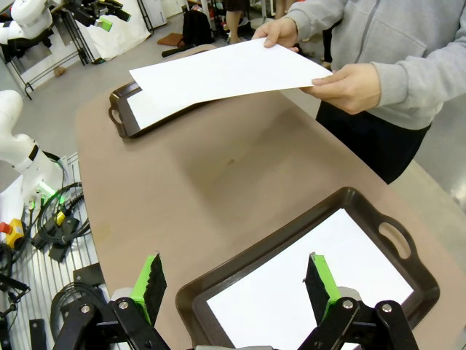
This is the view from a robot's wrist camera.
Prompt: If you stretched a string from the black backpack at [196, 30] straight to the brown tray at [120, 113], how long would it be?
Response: 241.3 cm

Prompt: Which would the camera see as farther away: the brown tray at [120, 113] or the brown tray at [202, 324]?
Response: the brown tray at [120, 113]

